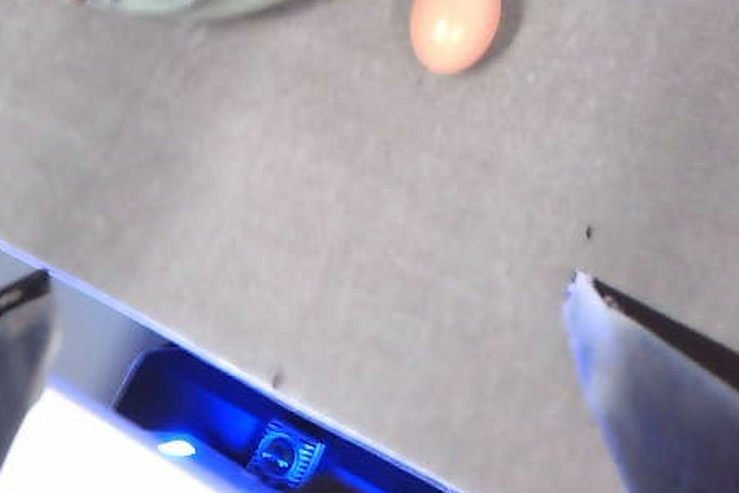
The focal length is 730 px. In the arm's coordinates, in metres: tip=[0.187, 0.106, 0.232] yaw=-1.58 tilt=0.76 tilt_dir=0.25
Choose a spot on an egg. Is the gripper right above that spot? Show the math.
Egg: pixel (456, 13)
Going straight down, the gripper lands at: (425, 367)
Gap right in the image ≈ 0.027 m
Gap up in the image ≈ 0.157 m
Image right, in the arm's axes = (cos(yaw), sin(yaw)) = (cos(-1.58), sin(-1.58)) = (-0.009, -1.000)
Image up, in the arm's axes = (-sin(yaw), cos(yaw)) = (1.000, -0.009)
Move = gap right * image right + gap up * image up = 0.027 * (-0.009, -1.000) + 0.157 * (1.000, -0.009) = (0.157, -0.028) m
New position = tip + move = (0.187, 0.106) + (0.157, -0.028) = (0.344, 0.078) m
Distance to move = sqrt(0.157^2 + (-0.028)^2) = 0.159 m
Lined up (within 0.02 m)? 0.159 >= 0.02, so no
